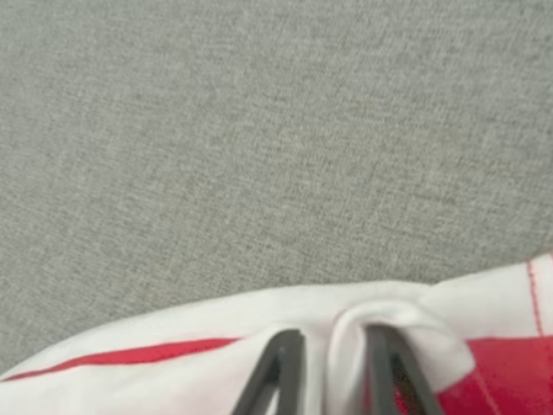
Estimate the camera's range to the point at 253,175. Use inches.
7.3 in, roughly.
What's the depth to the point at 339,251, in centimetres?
The depth is 15.9 cm.
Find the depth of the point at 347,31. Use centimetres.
Its depth is about 18.7 cm.
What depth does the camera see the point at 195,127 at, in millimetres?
Around 205 mm.
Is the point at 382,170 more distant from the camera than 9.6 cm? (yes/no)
Yes
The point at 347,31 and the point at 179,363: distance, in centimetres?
About 10.8 cm apart.
